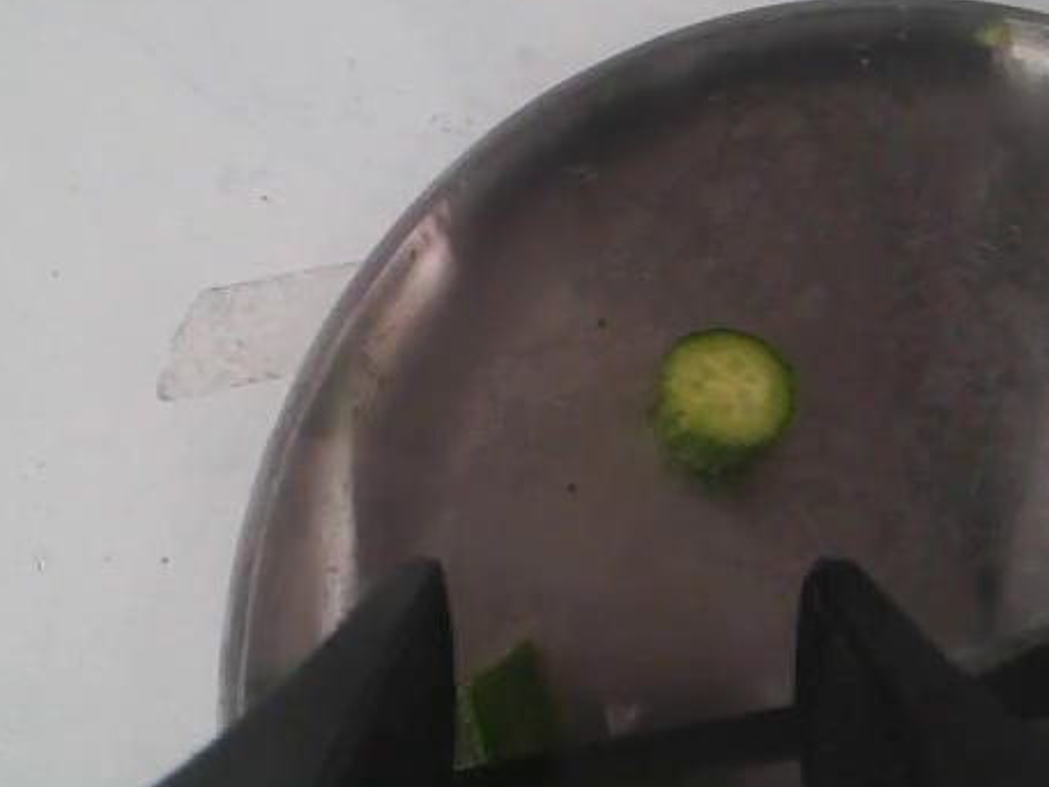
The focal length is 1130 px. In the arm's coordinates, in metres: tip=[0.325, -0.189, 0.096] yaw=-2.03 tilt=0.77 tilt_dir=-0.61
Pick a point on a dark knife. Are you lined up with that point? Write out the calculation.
Dark knife: pixel (686, 753)
Where the gripper would land if lowered straight down: (558, 706)
Error right in the picture: about 0.021 m
Error up in the picture: about -0.007 m
Picture right, in the arm's axes = (cos(yaw), sin(yaw)) = (cos(-2.03), sin(-2.03)) = (-0.443, -0.896)
Picture up, in the arm's axes = (-sin(yaw), cos(yaw)) = (0.896, -0.443)
Move = error right * picture right + error up * picture up = 0.021 * (-0.443, -0.896) + (-0.007) * (0.896, -0.443) = (-0.016, -0.016) m
Target = tip + move = (0.325, -0.189) + (-0.016, -0.016) = (0.309, -0.205) m
Length of the move = sqrt((-0.016)^2 + (-0.016)^2) = 0.023 m
Lined up (within 0.02 m)? 0.023 >= 0.02, so no
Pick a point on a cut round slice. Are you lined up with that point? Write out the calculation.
Cut round slice: pixel (723, 396)
Where the gripper would land if lowered straight down: (558, 706)
Error right in the picture: about 0.026 m
Error up in the picture: about 0.051 m
Picture right, in the arm's axes = (cos(yaw), sin(yaw)) = (cos(-2.03), sin(-2.03)) = (-0.443, -0.896)
Picture up, in the arm's axes = (-sin(yaw), cos(yaw)) = (0.896, -0.443)
Move = error right * picture right + error up * picture up = 0.026 * (-0.443, -0.896) + 0.051 * (0.896, -0.443) = (0.034, -0.046) m
Target = tip + move = (0.325, -0.189) + (0.034, -0.046) = (0.359, -0.235) m
Length of the move = sqrt(0.034^2 + (-0.046)^2) = 0.057 m
Lined up (within 0.02 m)? 0.057 >= 0.02, so no
